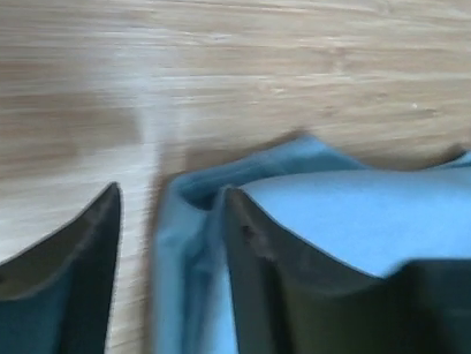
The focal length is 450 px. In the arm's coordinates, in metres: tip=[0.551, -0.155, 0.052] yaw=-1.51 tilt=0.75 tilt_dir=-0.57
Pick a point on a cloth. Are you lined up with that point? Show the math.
Cloth: at (375, 218)
Going straight down, the gripper lands at: (138, 167)
Gap right in the picture ~ 0.124 m
Gap up in the picture ~ -0.046 m
Picture right, in the arm's axes = (cos(yaw), sin(yaw)) = (cos(-1.51), sin(-1.51)) = (0.061, -0.998)
Picture up, in the arm's axes = (-sin(yaw), cos(yaw)) = (0.998, 0.061)
Move = gap right * picture right + gap up * picture up = 0.124 * (0.061, -0.998) + (-0.046) * (0.998, 0.061) = (-0.038, -0.127) m
New position = tip + move = (0.551, -0.155) + (-0.038, -0.127) = (0.513, -0.282) m
Distance to move = sqrt((-0.038)**2 + (-0.127)**2) = 0.133 m
Lined up (within 0.02 m)? 0.133 >= 0.02, so no
